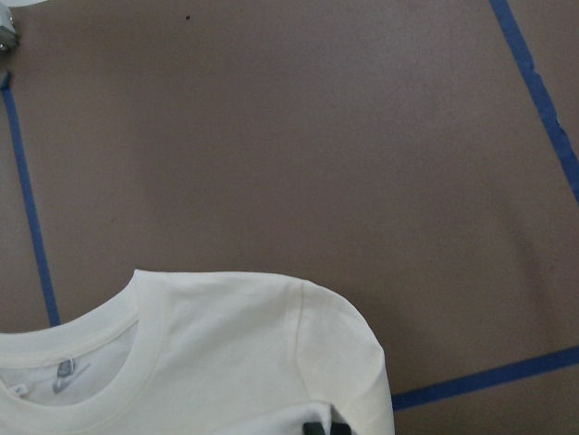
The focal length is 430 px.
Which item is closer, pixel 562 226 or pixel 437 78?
pixel 562 226

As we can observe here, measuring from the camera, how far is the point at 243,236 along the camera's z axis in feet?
1.050

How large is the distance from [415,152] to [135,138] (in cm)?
22.2

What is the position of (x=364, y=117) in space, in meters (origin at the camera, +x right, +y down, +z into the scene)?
(0.054, -0.072, 0.306)

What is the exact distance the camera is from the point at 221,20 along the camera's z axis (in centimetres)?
34.4

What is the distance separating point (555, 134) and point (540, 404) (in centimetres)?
16.9

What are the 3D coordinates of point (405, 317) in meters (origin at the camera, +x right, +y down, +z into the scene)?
(0.077, 0.067, 0.285)

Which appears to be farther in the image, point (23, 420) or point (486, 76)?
point (23, 420)

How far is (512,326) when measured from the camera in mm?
268

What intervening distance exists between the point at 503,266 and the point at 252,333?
0.567ft

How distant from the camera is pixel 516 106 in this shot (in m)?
0.281

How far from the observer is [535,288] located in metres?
0.267

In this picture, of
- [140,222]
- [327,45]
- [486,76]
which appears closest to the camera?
[486,76]

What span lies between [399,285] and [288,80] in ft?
0.562

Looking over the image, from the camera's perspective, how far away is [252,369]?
0.298 meters

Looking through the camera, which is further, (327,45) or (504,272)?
(327,45)

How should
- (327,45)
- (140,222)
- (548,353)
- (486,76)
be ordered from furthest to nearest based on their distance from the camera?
(140,222), (327,45), (486,76), (548,353)

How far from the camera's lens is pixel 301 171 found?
0.314 meters

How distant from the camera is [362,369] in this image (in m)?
0.260

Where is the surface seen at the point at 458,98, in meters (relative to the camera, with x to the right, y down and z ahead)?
(0.115, -0.081, 0.291)

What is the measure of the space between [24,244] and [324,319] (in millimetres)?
269

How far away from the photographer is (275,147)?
12.63 inches
